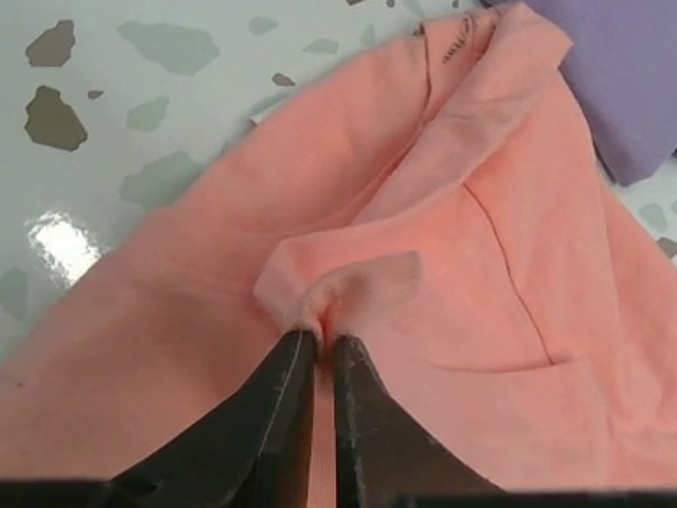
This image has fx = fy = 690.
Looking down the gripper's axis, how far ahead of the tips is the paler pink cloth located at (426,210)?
The paler pink cloth located at (426,210): 3.4 in.
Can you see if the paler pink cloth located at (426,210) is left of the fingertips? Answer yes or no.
No.
